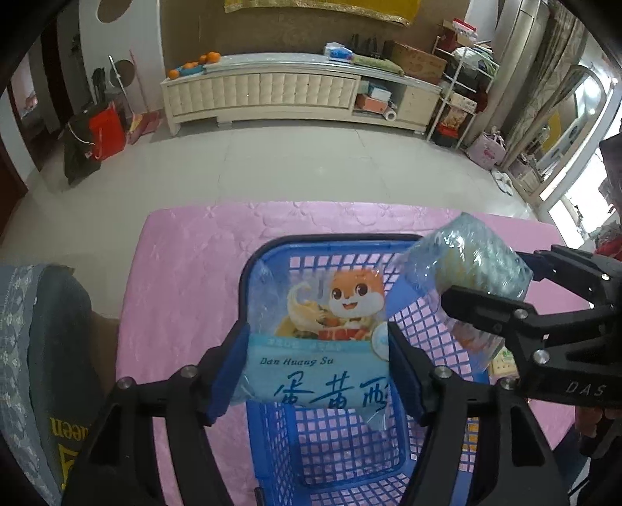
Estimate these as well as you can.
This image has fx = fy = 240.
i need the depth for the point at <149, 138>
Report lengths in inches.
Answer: 43.6 in.
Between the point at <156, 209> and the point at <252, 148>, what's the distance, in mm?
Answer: 562 mm.
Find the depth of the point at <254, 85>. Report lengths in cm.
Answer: 100.1 cm.
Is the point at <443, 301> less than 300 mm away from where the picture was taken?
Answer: Yep.
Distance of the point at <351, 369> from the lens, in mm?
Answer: 94 mm.
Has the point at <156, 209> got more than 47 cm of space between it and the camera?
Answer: Yep.
